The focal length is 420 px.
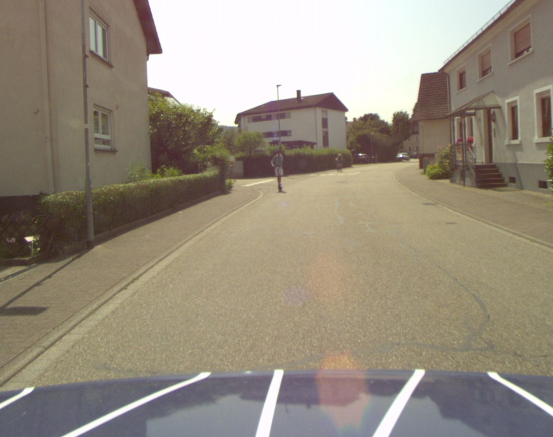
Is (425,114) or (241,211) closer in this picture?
(241,211)

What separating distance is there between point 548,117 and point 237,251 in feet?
35.7

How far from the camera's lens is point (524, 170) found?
44.9 ft

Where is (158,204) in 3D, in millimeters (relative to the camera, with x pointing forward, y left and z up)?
(10960, 3092, 423)

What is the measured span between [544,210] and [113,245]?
9885 mm

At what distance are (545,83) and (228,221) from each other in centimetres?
1008

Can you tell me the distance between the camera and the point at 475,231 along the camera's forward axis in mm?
8748

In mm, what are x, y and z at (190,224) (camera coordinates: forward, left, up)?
(10718, 2188, -97)

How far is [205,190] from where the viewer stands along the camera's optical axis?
15.5m

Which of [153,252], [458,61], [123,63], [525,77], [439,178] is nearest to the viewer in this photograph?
[153,252]

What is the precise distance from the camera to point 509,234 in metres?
8.24

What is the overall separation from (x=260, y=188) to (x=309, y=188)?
307 centimetres

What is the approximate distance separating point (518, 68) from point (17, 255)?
1507 centimetres

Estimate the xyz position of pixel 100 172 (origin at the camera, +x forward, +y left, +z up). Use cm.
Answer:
(1201, 509, 137)

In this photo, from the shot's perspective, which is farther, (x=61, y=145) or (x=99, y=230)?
(x=61, y=145)

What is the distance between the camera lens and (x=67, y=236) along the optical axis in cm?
704

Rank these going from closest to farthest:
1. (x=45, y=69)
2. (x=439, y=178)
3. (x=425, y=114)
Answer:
(x=45, y=69)
(x=439, y=178)
(x=425, y=114)

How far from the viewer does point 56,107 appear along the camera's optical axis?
30.2 ft

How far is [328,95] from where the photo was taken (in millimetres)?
63871

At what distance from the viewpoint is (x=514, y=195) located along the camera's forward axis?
1344cm

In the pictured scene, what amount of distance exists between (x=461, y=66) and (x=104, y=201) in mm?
18272

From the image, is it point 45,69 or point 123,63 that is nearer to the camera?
point 45,69

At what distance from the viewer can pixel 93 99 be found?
11.4m
